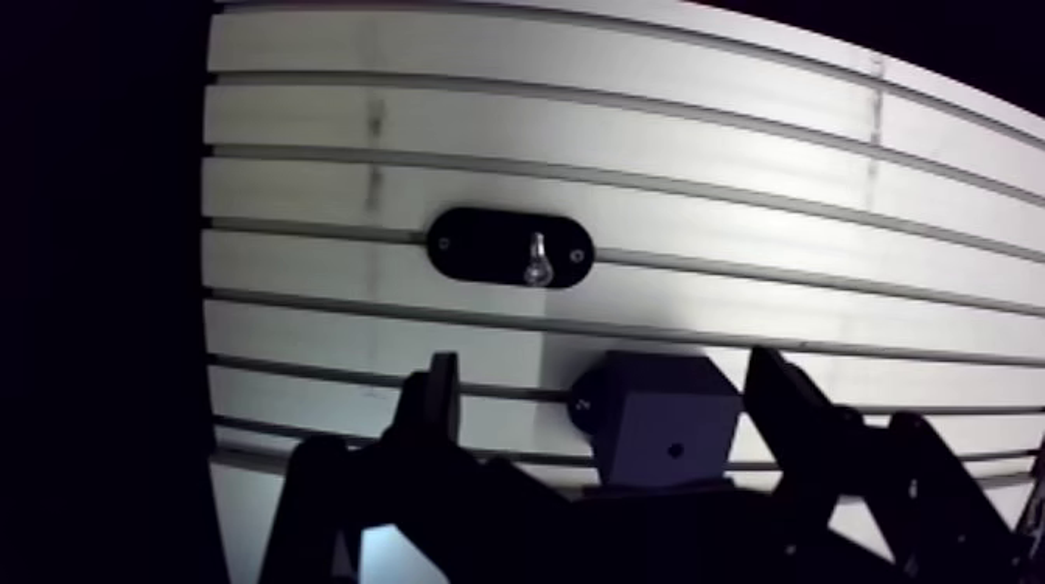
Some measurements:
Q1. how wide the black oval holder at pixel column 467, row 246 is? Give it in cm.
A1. about 5 centimetres

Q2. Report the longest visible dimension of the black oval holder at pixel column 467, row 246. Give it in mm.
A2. about 107 millimetres

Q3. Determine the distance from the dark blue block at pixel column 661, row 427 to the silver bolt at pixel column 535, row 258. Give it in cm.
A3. about 12 centimetres

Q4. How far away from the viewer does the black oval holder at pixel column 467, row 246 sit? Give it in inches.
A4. about 14 inches

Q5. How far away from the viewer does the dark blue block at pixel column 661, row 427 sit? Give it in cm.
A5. about 33 centimetres

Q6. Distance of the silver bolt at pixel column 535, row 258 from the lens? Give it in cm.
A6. about 35 centimetres

